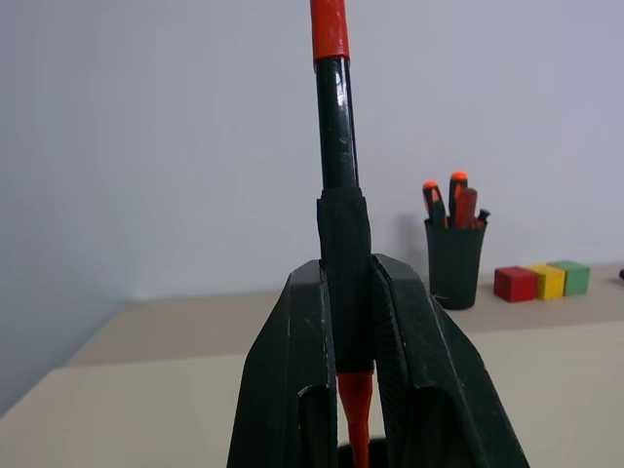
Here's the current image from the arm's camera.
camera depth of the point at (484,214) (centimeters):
52.0
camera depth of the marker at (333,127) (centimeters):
9.9
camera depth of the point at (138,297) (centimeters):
61.4
